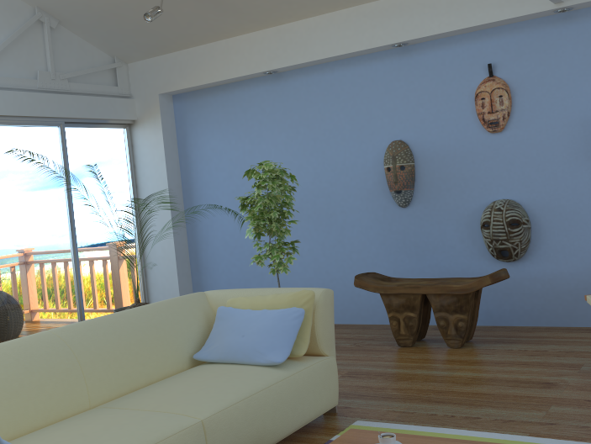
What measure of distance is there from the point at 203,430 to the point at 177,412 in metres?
0.14

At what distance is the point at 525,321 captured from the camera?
5574 millimetres

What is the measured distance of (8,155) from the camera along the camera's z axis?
588cm

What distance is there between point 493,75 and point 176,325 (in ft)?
10.3

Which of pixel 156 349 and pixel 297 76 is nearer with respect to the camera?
pixel 156 349

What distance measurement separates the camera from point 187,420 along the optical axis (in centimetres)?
287

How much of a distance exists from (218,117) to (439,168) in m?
2.16

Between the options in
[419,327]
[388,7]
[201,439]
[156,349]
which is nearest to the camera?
[201,439]

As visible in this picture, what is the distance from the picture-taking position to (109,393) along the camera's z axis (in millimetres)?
3314

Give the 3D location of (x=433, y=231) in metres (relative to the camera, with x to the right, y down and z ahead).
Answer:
(1.07, 0.07, 5.87)

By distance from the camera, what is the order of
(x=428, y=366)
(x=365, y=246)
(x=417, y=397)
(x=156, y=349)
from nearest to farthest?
(x=156, y=349) → (x=417, y=397) → (x=428, y=366) → (x=365, y=246)

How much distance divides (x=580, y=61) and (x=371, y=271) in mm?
2242

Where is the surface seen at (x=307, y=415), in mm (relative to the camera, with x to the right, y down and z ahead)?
(53, 901, 3515)

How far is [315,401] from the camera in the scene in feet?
11.8

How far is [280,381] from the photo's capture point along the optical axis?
3376 millimetres

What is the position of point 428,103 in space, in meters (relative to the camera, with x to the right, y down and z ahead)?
(1.03, -0.91, 5.79)

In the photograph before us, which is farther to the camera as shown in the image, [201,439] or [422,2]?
[422,2]

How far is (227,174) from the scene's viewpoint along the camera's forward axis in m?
6.84

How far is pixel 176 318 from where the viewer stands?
12.6 ft

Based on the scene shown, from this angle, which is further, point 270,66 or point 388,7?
point 270,66

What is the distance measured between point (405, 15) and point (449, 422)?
3207mm

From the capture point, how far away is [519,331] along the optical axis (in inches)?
213

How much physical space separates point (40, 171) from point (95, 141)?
2.50 feet
